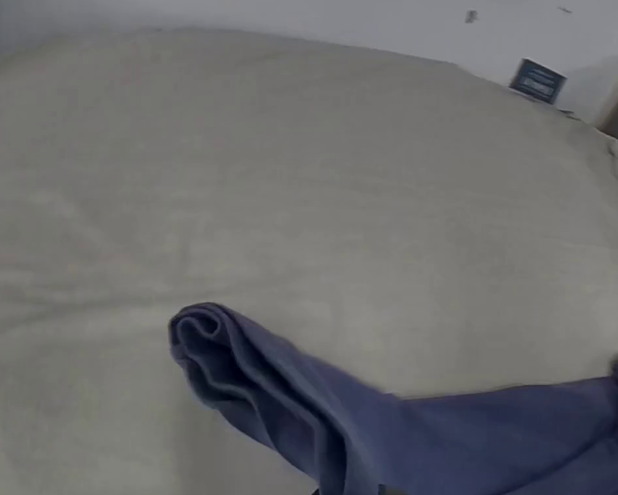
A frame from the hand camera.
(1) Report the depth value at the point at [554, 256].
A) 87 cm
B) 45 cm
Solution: B
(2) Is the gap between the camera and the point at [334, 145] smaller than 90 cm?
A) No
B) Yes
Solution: B
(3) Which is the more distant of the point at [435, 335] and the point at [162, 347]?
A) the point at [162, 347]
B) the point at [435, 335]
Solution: B
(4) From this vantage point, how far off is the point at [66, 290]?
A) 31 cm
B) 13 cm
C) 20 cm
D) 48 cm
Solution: A
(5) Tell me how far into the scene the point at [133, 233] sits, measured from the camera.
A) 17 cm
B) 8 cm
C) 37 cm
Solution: C
